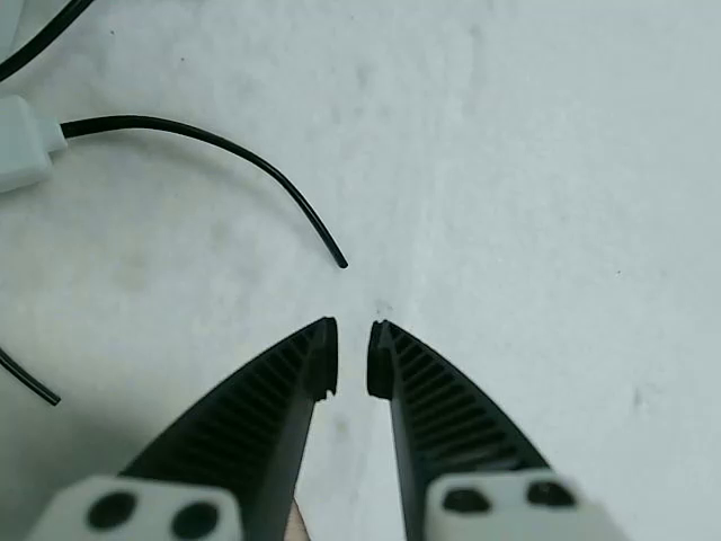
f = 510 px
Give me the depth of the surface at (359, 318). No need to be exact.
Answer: I'd say 22 cm.
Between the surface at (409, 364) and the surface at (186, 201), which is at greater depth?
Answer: The surface at (186, 201) is deeper.
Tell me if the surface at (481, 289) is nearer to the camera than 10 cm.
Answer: No
